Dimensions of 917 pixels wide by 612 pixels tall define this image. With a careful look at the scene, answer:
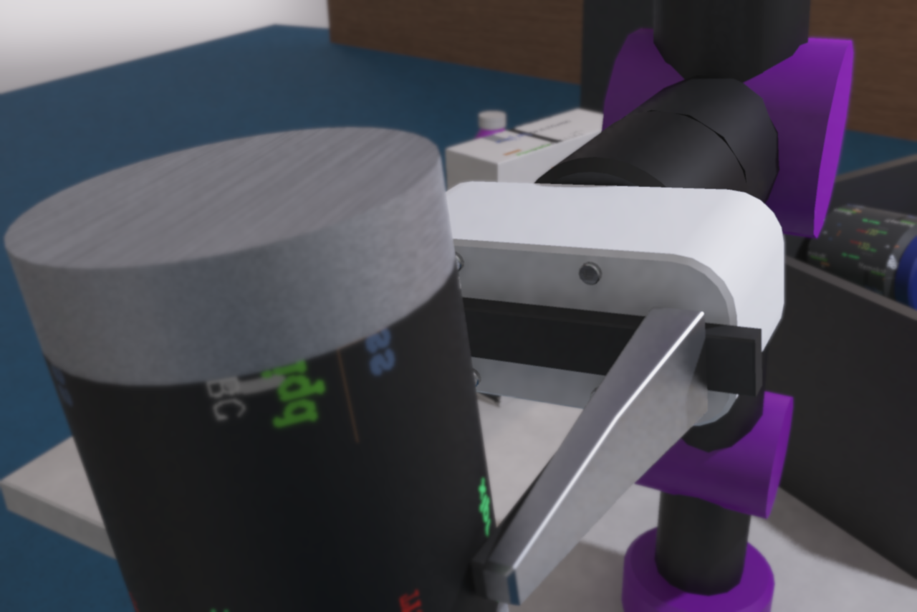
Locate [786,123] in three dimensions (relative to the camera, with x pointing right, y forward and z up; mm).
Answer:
(104, 300, 58)

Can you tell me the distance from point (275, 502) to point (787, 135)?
0.24 meters

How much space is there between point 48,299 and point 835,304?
22.35 inches

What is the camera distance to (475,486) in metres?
0.14

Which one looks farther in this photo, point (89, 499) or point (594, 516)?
point (89, 499)

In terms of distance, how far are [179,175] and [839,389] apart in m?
0.56

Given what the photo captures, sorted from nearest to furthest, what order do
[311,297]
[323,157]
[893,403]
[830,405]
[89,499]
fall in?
1. [311,297]
2. [323,157]
3. [893,403]
4. [830,405]
5. [89,499]

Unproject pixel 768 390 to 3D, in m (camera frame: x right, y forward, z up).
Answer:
(0.221, 0.672, -0.061)

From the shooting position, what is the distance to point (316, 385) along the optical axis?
11.3cm

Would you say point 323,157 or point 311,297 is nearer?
point 311,297

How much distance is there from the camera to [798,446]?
660 millimetres

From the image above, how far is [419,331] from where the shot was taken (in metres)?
0.12

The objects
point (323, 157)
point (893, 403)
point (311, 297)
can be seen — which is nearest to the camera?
point (311, 297)

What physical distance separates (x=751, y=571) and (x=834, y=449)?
4.83 inches

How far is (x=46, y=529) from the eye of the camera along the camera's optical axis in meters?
1.75

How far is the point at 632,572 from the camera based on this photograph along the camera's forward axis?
0.56 metres

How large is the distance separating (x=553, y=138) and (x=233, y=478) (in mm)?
663

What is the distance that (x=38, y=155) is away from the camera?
3.92 meters

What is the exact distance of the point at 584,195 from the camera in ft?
0.76

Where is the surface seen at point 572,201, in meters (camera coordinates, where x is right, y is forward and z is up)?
(0.028, 0.229, 0.025)

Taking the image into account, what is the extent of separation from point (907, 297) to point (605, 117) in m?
0.47

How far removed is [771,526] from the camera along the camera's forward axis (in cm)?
64.8
